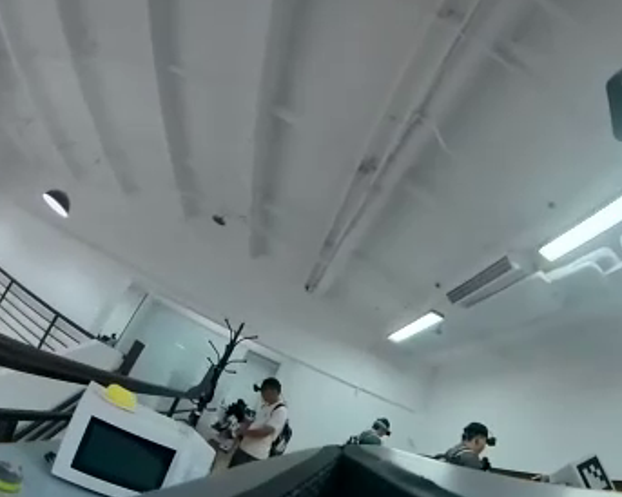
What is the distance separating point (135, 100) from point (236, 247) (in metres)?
2.971

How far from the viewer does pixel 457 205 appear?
250.9 cm

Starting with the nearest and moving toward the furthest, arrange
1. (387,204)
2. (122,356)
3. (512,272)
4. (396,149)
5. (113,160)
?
(512,272) → (396,149) → (387,204) → (122,356) → (113,160)

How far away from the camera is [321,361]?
4505 millimetres

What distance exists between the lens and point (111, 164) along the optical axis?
4.327 metres

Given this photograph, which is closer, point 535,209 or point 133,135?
point 535,209

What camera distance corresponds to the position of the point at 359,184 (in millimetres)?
2849

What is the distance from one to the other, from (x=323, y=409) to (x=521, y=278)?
370.6cm

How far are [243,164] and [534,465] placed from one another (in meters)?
5.052

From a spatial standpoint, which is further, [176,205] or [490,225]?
[176,205]

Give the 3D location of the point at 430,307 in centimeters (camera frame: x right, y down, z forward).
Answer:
(177.7, 82.8, 375.7)

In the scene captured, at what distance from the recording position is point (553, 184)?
1826 millimetres

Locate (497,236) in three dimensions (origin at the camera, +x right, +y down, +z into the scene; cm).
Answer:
(187.4, -19.6, 246.1)

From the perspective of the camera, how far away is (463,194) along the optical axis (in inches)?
94.43

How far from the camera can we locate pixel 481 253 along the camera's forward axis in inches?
106.41

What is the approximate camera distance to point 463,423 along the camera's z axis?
315.9cm

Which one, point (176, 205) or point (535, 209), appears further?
point (176, 205)

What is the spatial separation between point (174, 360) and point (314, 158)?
4.880m

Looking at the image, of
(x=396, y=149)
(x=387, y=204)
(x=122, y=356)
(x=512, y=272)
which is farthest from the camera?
(x=122, y=356)

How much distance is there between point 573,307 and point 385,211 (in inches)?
98.77

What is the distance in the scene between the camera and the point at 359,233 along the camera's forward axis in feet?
10.716

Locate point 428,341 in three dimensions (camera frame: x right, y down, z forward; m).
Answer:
(2.043, 1.561, 4.254)

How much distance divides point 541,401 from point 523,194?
240.9 cm
